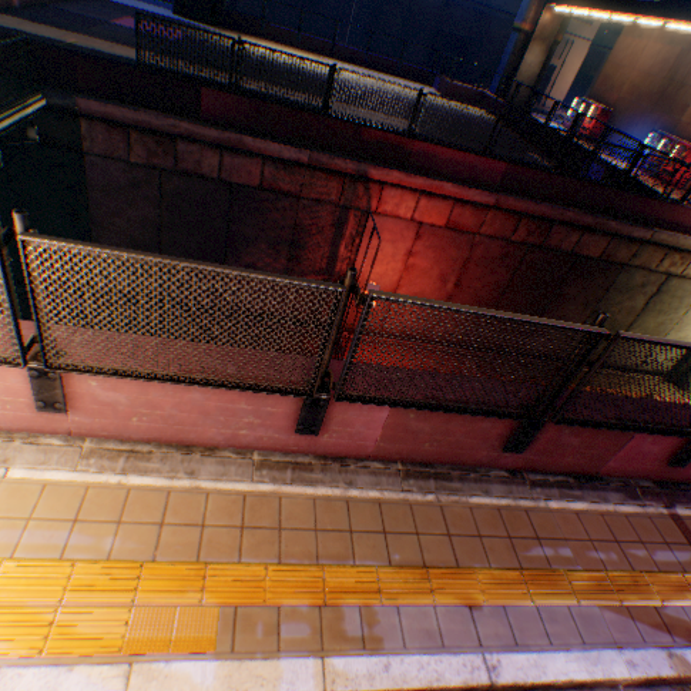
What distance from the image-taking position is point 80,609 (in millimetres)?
3356

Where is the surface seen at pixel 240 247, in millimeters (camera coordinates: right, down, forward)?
(-3413, -3189, 14756)

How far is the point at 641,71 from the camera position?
2756cm

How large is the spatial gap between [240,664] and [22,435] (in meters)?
2.86

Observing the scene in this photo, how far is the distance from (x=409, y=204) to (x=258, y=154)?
15.8 ft

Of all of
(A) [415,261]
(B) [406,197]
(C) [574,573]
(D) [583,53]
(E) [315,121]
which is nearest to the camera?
(C) [574,573]

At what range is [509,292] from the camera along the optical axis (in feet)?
55.7

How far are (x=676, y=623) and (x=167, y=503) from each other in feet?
16.6

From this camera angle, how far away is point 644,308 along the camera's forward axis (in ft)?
59.4

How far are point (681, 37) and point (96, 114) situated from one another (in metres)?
30.4

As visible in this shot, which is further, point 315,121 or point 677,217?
point 677,217

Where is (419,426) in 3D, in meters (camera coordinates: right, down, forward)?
(0.79, 0.86, 4.83)

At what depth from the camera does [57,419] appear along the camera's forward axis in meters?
4.25

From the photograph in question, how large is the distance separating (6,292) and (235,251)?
39.6ft

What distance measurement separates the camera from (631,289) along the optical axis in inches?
687

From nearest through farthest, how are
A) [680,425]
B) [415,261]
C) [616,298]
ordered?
[680,425] < [415,261] < [616,298]

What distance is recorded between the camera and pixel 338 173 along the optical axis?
44.3ft

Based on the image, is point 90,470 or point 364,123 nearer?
point 90,470

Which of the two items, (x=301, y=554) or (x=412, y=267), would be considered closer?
(x=301, y=554)

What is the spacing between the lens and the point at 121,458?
172 inches

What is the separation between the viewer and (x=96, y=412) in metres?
4.23

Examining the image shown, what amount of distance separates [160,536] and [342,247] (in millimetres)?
12314

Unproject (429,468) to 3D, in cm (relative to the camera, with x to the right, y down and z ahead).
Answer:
(96, 140, 520)
